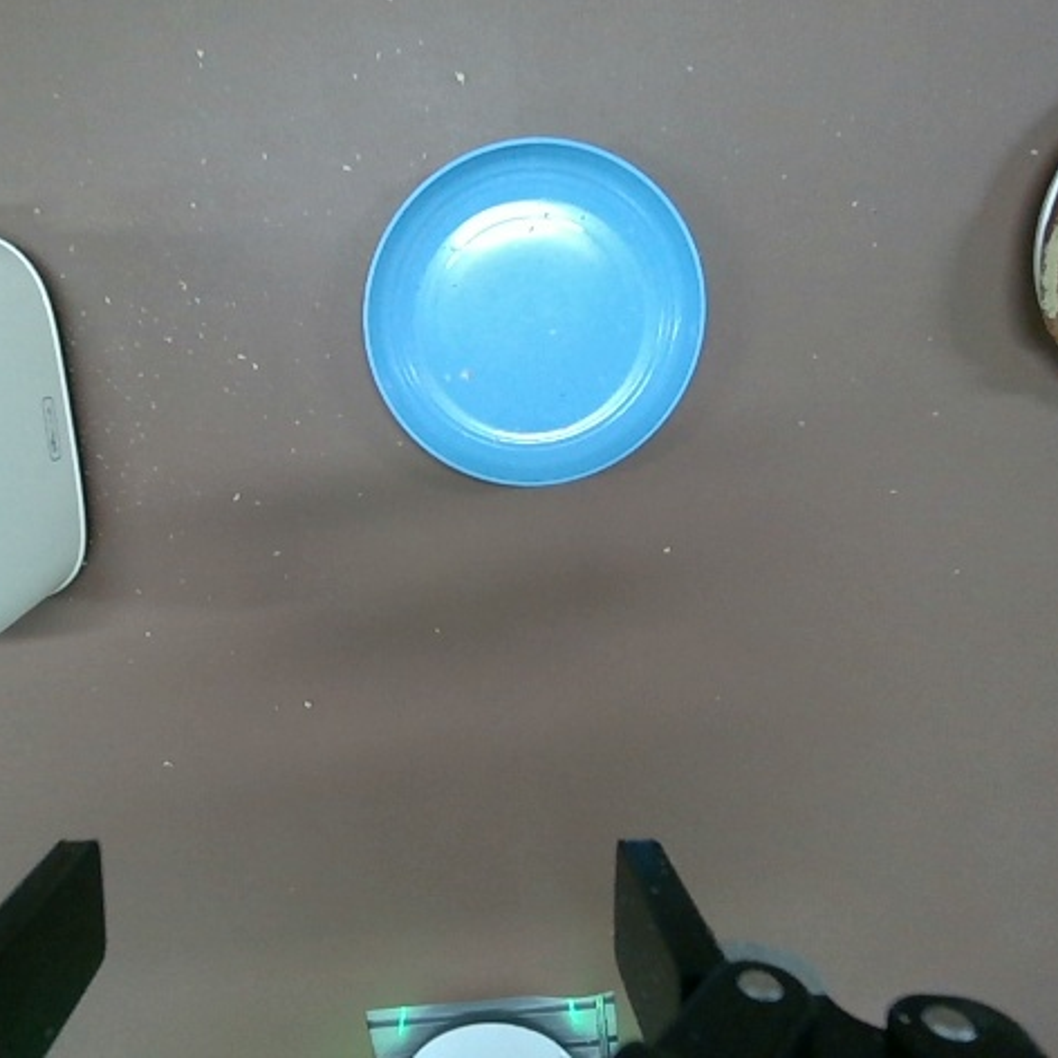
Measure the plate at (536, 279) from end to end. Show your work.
Real size ≈ 19.8 cm
Edge pixels: (534, 140), (534, 485)
Size in pixels = 485 − 140 = 345 px
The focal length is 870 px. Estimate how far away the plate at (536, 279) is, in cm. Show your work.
Distance from the camera = focal length × real size / size in pixels = 870 × 19.8 / 345 = 49.9 cm
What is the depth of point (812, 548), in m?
0.57
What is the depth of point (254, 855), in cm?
64.5
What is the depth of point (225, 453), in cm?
55.8
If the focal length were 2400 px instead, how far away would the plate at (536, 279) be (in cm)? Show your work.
Distance from the camera = focal length × real size / size in pixels = 2400 × 19.8 / 345 = 137.7 cm
